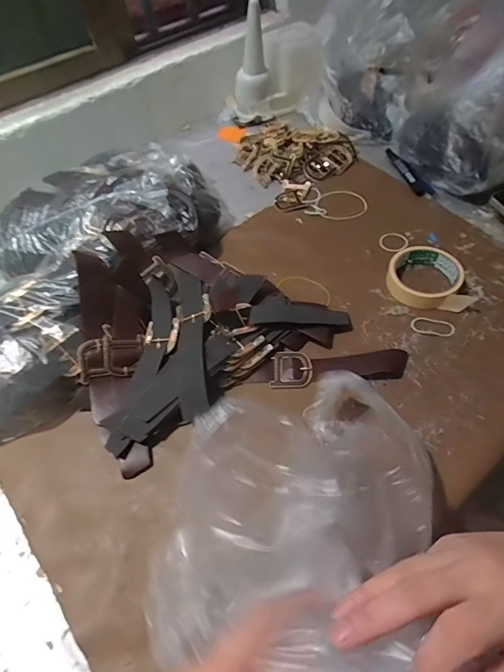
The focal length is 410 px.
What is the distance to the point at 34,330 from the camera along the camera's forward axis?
1.549 feet

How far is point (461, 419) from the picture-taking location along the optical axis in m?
0.445

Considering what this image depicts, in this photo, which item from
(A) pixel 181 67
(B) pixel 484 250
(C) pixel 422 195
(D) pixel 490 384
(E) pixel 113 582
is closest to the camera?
(E) pixel 113 582

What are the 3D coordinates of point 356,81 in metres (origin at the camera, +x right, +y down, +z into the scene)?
(0.204, -0.499, 0.799)

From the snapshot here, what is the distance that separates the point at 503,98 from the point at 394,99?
26.4 cm

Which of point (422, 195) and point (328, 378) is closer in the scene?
point (328, 378)

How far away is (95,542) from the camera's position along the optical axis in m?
0.395

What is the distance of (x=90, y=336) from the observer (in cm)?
49.0

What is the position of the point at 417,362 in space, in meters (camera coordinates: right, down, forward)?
(0.199, 0.032, 0.491)

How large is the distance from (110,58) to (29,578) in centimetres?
81.3

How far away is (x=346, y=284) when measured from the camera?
56.6 centimetres

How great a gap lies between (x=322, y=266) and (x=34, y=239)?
0.389 meters

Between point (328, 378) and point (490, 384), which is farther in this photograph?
point (490, 384)

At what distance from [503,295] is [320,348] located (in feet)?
0.825

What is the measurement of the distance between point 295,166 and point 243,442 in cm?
59.0

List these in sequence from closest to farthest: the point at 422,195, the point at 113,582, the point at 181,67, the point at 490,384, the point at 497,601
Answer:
the point at 497,601
the point at 113,582
the point at 490,384
the point at 422,195
the point at 181,67

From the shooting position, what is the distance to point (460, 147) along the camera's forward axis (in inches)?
23.77

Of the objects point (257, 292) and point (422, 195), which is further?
point (422, 195)

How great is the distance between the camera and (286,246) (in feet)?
1.982

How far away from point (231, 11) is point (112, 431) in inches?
39.73

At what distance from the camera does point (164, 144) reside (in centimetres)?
78.5

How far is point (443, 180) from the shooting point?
25.69 inches

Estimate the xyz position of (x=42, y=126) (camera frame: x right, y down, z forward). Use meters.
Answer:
(-0.351, -0.351, 0.684)
